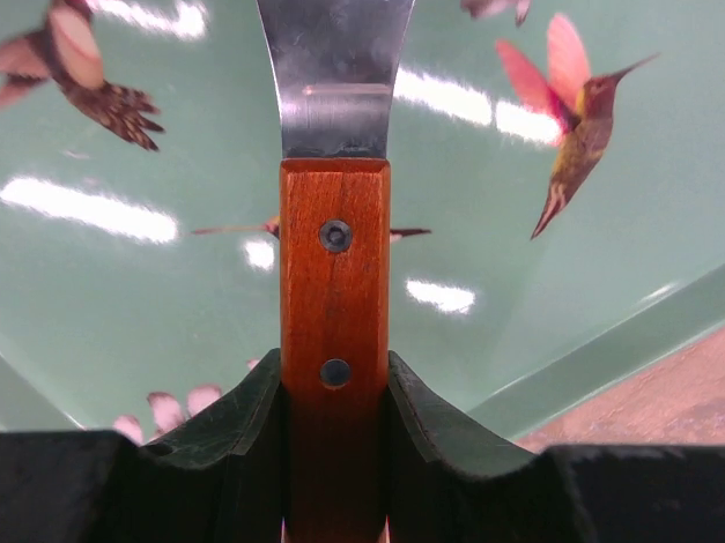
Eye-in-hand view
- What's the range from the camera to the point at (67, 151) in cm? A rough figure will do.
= 17
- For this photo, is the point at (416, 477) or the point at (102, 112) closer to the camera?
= point at (416, 477)
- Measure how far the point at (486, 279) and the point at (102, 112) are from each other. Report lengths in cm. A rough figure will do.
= 15
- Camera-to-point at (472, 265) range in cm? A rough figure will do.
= 19
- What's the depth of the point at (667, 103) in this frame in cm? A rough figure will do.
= 18
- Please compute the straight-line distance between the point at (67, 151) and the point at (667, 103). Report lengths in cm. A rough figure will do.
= 21
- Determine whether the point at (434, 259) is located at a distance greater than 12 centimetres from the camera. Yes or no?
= Yes
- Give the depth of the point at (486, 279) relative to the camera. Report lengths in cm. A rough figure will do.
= 19
